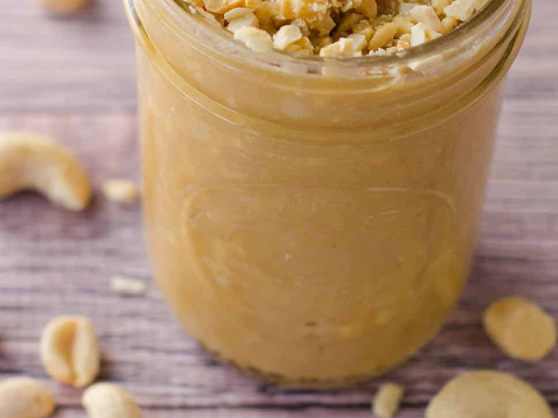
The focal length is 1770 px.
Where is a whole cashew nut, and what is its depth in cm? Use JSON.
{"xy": [489, 411], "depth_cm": 35.1}
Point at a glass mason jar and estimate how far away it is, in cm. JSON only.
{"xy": [316, 147], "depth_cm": 30.9}
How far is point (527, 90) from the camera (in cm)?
41.2
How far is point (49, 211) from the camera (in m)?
0.385
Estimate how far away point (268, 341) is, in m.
0.351
